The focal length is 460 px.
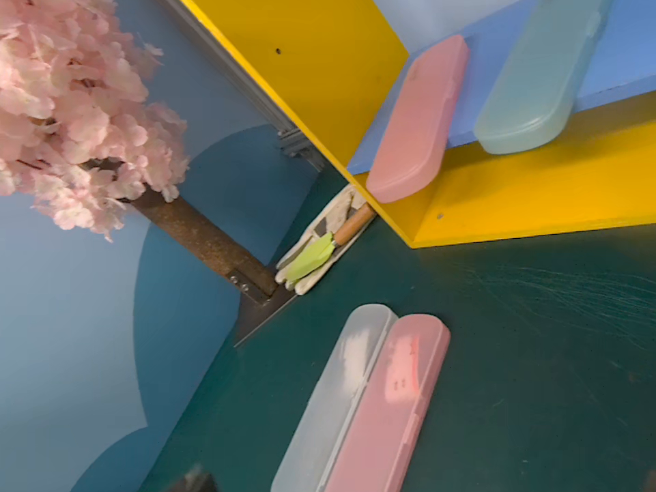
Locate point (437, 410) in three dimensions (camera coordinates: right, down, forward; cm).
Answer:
(10.7, 14.6, 42.6)

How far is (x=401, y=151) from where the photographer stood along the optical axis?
427 millimetres

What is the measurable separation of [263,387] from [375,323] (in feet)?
0.691

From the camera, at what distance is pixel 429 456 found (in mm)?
403

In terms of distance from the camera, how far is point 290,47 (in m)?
0.499

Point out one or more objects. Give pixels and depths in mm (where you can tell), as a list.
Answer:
- pink case (381, 439): 436 mm
- clear case (333, 411)

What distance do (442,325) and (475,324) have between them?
34 mm

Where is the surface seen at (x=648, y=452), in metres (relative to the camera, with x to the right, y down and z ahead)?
(0.217, 0.131, 0.274)

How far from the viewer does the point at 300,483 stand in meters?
0.480

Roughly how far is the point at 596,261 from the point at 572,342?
0.081 meters

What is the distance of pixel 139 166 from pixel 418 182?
36.5 cm

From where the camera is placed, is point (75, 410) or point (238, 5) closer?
point (238, 5)

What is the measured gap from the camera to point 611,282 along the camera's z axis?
1.194 feet

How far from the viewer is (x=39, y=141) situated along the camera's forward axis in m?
0.569

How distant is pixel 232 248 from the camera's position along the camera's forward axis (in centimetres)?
74.4

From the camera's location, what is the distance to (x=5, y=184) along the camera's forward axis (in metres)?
0.600

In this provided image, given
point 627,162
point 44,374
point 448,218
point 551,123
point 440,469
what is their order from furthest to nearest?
point 44,374 → point 448,218 → point 627,162 → point 440,469 → point 551,123

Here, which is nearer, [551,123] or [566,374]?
[551,123]
